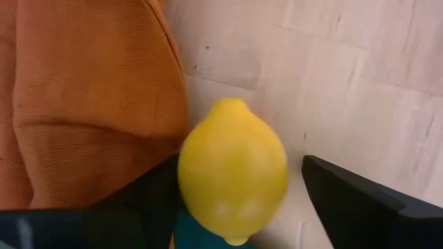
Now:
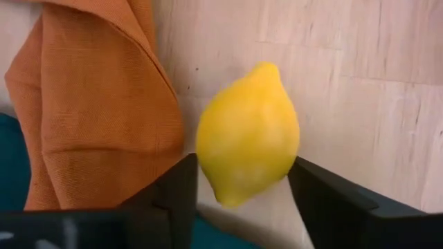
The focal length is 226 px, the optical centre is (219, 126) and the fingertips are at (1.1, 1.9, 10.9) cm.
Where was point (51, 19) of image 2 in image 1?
out of view
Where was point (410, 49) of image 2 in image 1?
[436, 58]
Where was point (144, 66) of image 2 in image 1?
[151, 33]
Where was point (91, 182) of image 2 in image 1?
[72, 165]
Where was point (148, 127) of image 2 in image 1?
[147, 107]
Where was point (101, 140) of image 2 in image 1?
[88, 115]
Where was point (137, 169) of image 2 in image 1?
[130, 153]
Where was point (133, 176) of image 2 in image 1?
[124, 162]
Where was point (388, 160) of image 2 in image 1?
[394, 169]
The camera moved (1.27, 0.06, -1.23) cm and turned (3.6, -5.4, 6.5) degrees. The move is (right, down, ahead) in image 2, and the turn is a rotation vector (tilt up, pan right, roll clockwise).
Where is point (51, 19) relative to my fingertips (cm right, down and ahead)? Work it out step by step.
Same point in image 1: out of view, so can't triangulate
Depth ≈ 11.3 cm
Right of the camera ≈ -8.5 cm
Down from the camera ≈ -5.5 cm
Offset = (right, down, depth) − fingertips = (-8.5, -5.5, 11.3) − (1.1, 1.9, 10.9) = (-9.6, -7.4, 0.4) cm
Between the fingers? no
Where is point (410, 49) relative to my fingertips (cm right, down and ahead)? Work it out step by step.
Same point in image 1: (436, 58)
Lens distortion: small
Without the rotation = (436, 58) rotated by (-3.6, 5.4, -6.5) degrees = (466, 40)
Disparity in x = 466 − 410 = 56 px
Pixels from centre = 466 − 219 = 247 px
Depth = (focal length × move right − pixels from centre × move ahead) / disparity = (226 × 1.27 − 247 × (-1.23)) / 56 = (287.02 − (-303.81)) / 56 = 590.83 / 56 = 10.6 cm
Right of the camera ≈ 9.1 cm
Down from the camera ≈ -3.7 cm
Offset = (right, down, depth) − fingertips = (9.1, -3.7, 10.6) − (1.1, 1.9, 10.9) = (8.0, -5.6, -0.3) cm
Between the fingers? no
